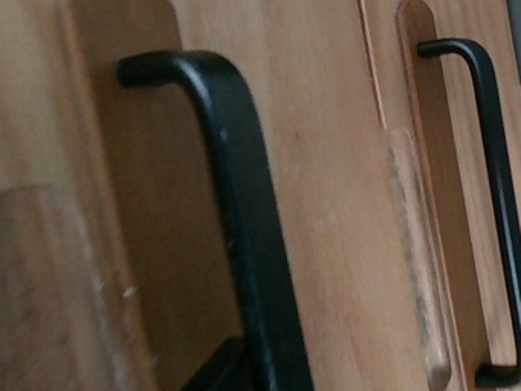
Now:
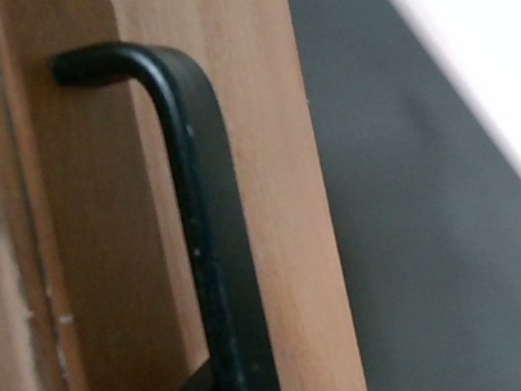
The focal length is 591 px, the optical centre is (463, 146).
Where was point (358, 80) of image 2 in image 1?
out of view
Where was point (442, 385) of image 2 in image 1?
out of view
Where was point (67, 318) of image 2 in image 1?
moved
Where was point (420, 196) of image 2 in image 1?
out of view
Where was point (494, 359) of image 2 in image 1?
out of view
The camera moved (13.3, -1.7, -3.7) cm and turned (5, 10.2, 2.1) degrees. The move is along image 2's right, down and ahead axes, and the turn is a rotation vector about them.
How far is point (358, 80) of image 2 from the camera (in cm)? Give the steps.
In image 1: out of view, so can't triangulate
Depth by eye ≈ 41.0 cm
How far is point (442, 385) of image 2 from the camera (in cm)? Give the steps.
In image 1: out of view, so can't triangulate
Depth by eye ≈ 41.7 cm
